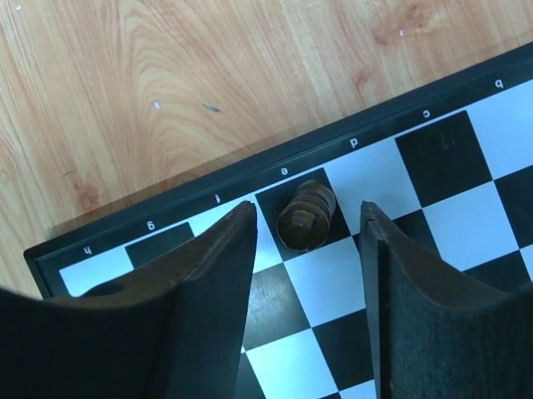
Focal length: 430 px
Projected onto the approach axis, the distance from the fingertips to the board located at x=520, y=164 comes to 0.030 m.
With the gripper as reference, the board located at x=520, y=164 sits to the right.
